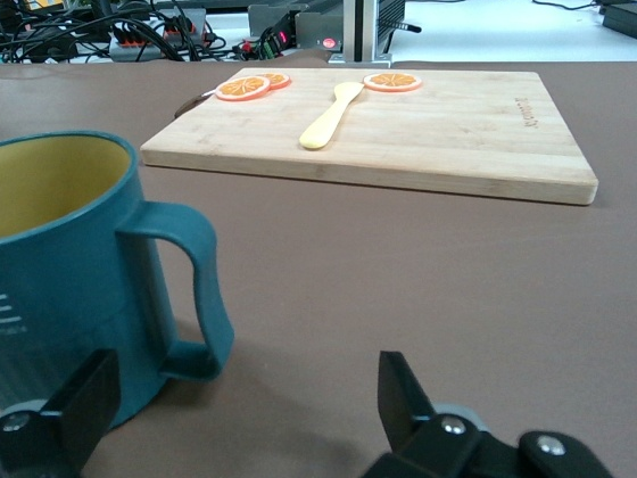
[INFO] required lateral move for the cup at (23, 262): left
